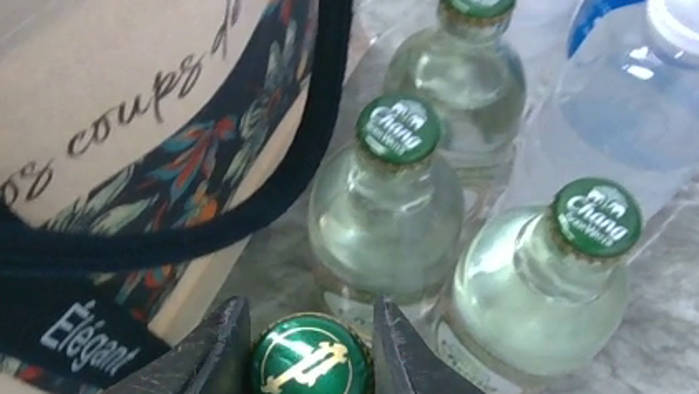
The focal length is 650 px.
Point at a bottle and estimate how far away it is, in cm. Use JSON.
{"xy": [537, 305], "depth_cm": 22.7}
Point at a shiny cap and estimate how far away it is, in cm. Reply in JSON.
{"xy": [311, 364], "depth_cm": 12.7}
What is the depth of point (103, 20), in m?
0.158
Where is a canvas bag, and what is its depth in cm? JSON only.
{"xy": [105, 80], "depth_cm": 17.7}
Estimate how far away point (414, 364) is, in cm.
10.3
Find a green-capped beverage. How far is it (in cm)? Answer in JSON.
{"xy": [384, 218], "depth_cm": 24.0}
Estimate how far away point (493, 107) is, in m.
0.267
